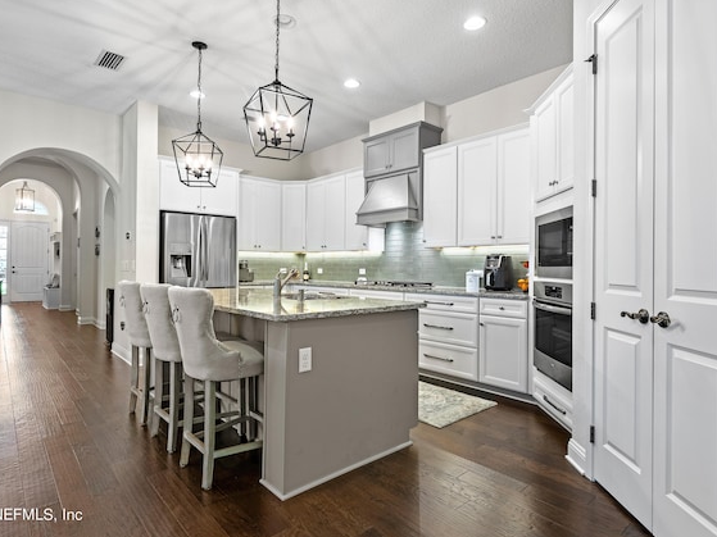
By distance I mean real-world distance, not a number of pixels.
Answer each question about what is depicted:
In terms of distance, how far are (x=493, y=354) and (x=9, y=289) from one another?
13484 mm

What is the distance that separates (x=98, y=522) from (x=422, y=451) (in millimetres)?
1764

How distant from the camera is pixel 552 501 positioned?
2168mm

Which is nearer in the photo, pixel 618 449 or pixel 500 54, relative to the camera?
pixel 618 449

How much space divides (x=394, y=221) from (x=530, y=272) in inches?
74.8

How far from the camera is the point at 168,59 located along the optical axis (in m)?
3.97

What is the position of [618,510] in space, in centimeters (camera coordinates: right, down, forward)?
(124, 116, 209)

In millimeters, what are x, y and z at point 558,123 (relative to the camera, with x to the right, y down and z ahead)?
(1411, -1024, 3071)

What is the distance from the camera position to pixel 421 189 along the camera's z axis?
197 inches

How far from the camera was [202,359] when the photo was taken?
2274 millimetres

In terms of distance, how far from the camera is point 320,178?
6.48 metres

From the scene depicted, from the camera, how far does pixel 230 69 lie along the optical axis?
4202mm

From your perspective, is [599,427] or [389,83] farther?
[389,83]

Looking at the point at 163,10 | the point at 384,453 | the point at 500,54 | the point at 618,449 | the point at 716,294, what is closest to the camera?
the point at 716,294

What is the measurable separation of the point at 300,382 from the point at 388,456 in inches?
33.1

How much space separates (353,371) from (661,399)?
57.4 inches

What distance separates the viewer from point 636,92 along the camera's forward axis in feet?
6.63

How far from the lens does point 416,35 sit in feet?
11.8

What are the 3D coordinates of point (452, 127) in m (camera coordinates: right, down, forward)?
(1.10, -1.66, 5.11)

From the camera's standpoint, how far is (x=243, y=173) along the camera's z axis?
651cm

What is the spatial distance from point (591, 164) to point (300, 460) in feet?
7.33

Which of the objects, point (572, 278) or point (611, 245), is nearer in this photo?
point (611, 245)

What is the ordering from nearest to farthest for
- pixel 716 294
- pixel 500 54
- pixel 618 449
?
pixel 716 294
pixel 618 449
pixel 500 54
